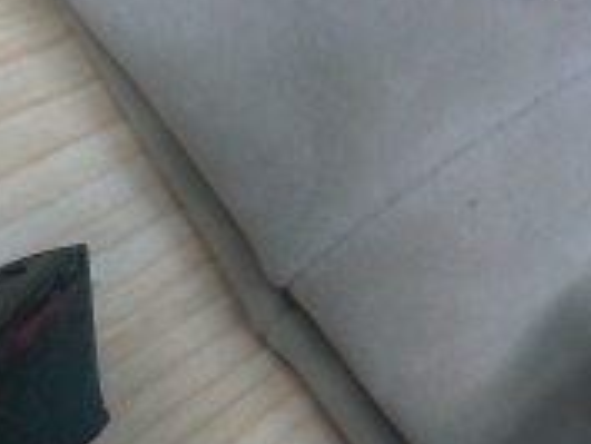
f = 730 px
Input: what is distance of point (432, 408) to the camera
Tell me briefly.
Output: The distance from the camera to point (432, 408) is 90 millimetres.
Input: depth of point (405, 292)
Tell me briefly.
Output: The camera is separated from point (405, 292) by 93 millimetres.
Input: What's the camera depth reading for point (559, 278)? Tell me briefly.
Output: The camera sees point (559, 278) at a depth of 97 millimetres.
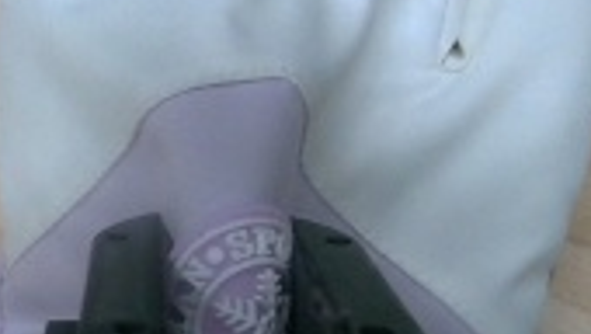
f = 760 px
Input: what is distance of point (439, 26) to the camera
Tell me briefly.
Output: The distance from the camera to point (439, 26) is 142 millimetres.
Input: depth of point (19, 60)
Tell me briefly.
Output: The camera is separated from point (19, 60) by 117 millimetres.
Input: What's the camera depth reading for point (575, 245)? Tell me briefly.
Output: The camera sees point (575, 245) at a depth of 160 millimetres.
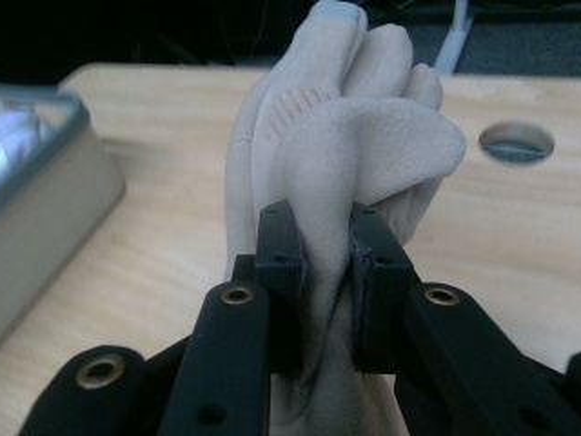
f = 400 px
Input: what is distance of point (463, 20) to the camera
Tell me briefly.
Output: The distance from the camera to point (463, 20) is 1462 millimetres.
Input: depth of point (353, 158)
Tell me briefly.
Output: The camera is separated from point (353, 158) by 101 millimetres.
Input: What's the camera depth reading for point (157, 146)? Tell me briefly.
Output: The camera sees point (157, 146) at a depth of 389 millimetres.
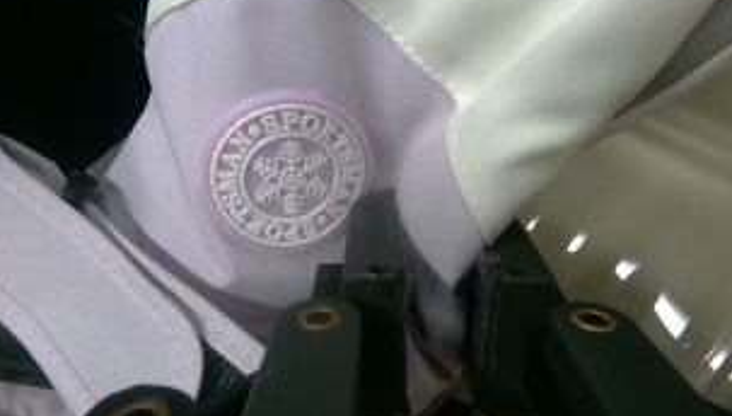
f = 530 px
Input: what is distance of point (556, 240) to the camera
Tell me briefly.
Output: The distance from the camera to point (556, 240) is 220 millimetres.
Input: depth of point (634, 274)
Tell me briefly.
Output: The camera is separated from point (634, 274) by 204 millimetres.
Input: What's the camera depth reading for point (138, 289)? Tell me briefly.
Output: The camera sees point (138, 289) at a depth of 108 millimetres.
